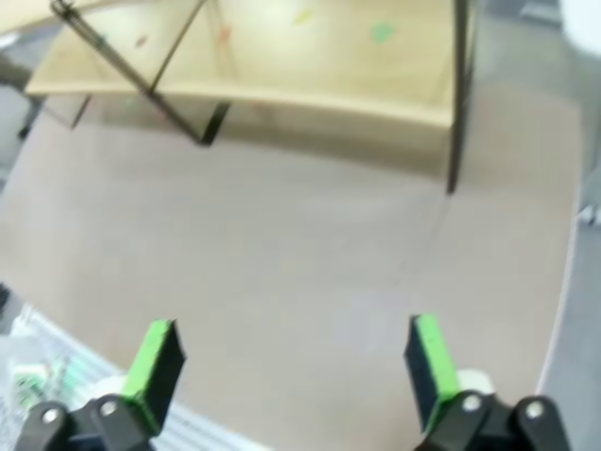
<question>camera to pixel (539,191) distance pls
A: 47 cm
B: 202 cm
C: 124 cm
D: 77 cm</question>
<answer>A</answer>
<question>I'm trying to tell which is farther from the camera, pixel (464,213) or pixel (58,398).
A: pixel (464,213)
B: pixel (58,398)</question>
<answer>B</answer>
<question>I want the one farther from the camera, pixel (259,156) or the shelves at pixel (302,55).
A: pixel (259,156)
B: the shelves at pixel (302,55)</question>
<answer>A</answer>
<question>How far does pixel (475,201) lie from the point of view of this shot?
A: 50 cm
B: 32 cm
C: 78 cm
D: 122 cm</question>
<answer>A</answer>
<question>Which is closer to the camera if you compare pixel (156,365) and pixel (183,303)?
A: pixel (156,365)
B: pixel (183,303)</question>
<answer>A</answer>
